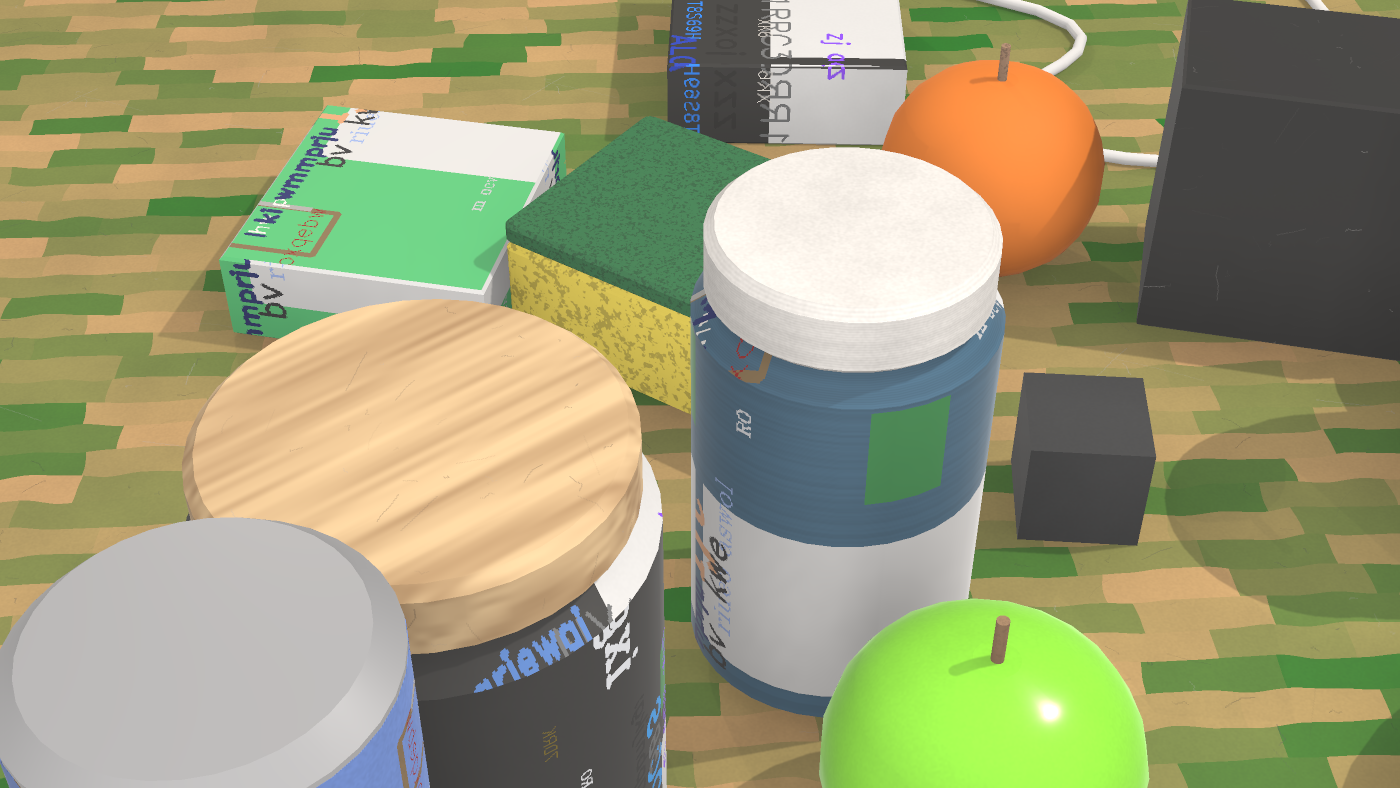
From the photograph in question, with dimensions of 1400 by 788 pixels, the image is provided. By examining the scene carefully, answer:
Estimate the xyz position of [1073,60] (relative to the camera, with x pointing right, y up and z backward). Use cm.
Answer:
(12.3, 10.9, -61.0)

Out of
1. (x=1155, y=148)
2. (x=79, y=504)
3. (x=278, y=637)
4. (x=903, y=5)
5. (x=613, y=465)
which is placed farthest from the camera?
(x=903, y=5)

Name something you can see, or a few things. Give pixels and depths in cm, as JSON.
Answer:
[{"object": "cube", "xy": [1082, 458], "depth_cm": 42.4}, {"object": "jar", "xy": [470, 524], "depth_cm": 28.4}]

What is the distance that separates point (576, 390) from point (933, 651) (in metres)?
0.09

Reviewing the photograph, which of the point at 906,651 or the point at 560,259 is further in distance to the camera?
the point at 560,259

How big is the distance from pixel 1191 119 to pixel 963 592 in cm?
14.7

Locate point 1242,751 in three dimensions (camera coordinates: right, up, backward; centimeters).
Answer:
(11.5, -7.6, -39.3)

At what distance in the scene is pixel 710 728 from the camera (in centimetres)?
39.8

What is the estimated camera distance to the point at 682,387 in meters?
0.47

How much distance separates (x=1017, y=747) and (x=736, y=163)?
21.5cm

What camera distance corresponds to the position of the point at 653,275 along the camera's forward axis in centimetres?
45.8

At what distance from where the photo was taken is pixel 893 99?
22.16 inches

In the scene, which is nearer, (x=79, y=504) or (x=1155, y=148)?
(x=79, y=504)

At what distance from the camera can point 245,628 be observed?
238mm

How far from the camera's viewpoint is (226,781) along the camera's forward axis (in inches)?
8.70

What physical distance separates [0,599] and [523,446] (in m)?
0.19

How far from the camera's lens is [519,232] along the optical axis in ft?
1.55

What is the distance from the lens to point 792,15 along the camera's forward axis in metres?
0.58
